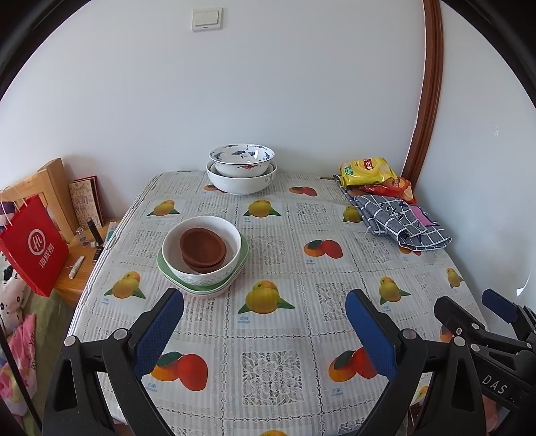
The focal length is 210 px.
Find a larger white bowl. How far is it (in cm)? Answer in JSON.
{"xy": [241, 183], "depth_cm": 48.8}
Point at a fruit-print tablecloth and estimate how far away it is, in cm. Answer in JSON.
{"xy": [268, 335], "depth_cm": 26.8}
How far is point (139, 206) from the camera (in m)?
0.481
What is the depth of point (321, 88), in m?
0.519
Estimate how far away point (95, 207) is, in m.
0.613
